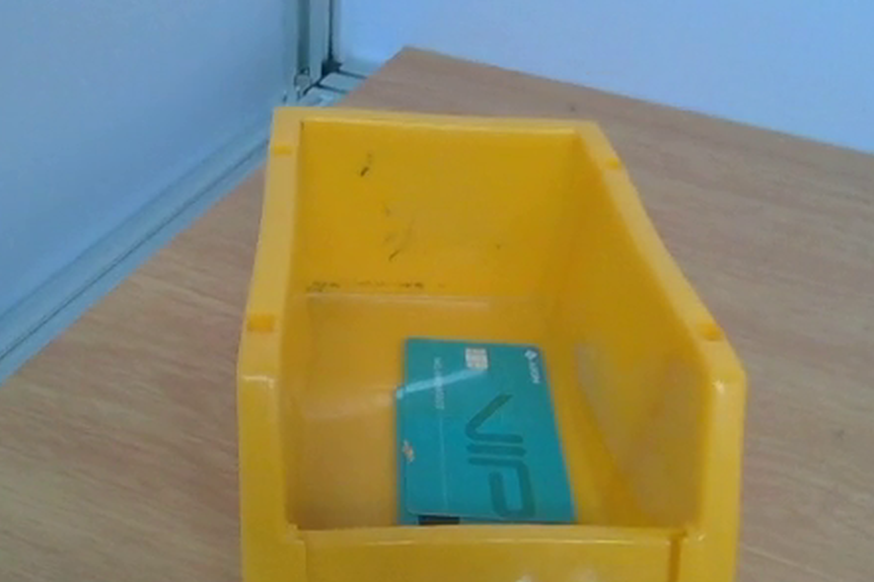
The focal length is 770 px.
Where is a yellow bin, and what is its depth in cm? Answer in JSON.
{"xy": [411, 223], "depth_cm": 29.9}
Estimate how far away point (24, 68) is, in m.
0.331
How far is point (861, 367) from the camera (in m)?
0.315
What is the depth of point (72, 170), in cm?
37.7
